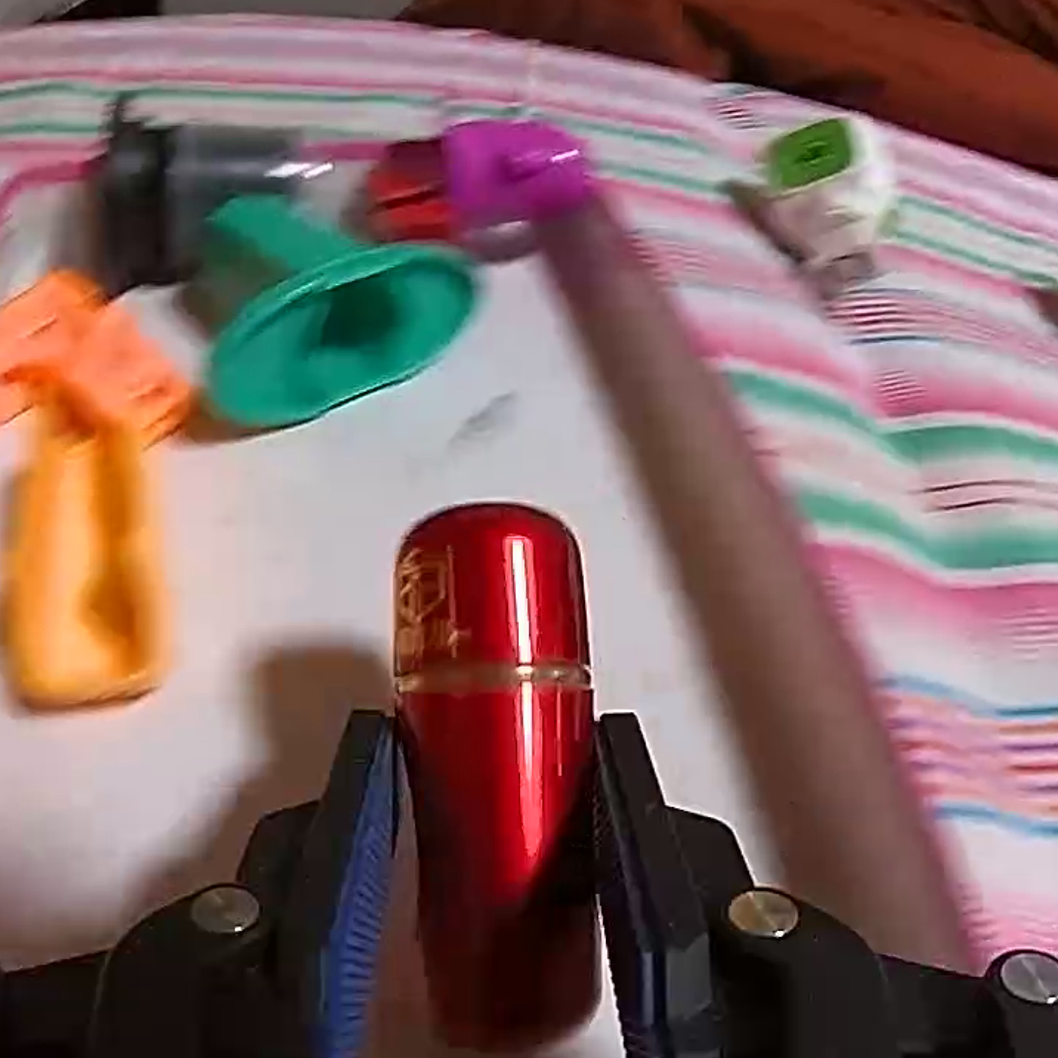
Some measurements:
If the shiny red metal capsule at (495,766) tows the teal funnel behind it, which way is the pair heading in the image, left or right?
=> Right.
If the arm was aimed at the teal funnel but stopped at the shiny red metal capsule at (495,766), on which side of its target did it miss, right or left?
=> Right.
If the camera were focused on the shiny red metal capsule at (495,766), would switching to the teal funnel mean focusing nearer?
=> No.
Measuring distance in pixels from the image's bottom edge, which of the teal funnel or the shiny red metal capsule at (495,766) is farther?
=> The teal funnel.
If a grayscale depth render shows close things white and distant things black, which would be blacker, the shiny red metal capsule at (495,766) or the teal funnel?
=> The teal funnel.
